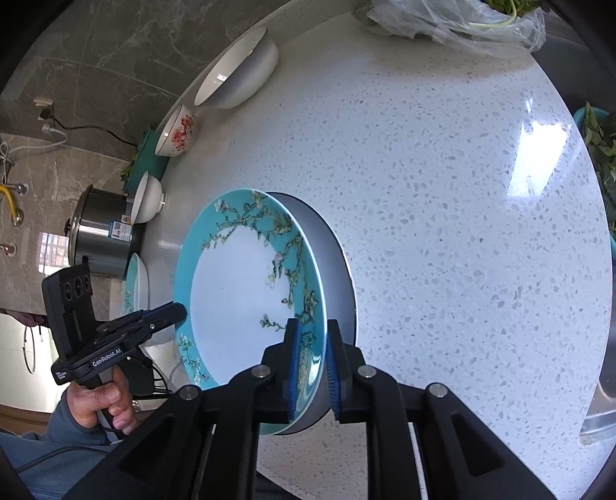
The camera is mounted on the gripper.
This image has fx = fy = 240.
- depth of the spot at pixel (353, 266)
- Approximately 13.8 centimeters.
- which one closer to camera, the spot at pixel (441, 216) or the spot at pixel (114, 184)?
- The spot at pixel (441, 216).
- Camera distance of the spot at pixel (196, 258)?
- Approximately 21.2 centimeters.
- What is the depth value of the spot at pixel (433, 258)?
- Approximately 10.8 centimeters.
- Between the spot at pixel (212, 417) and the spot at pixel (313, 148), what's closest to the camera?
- The spot at pixel (212, 417).
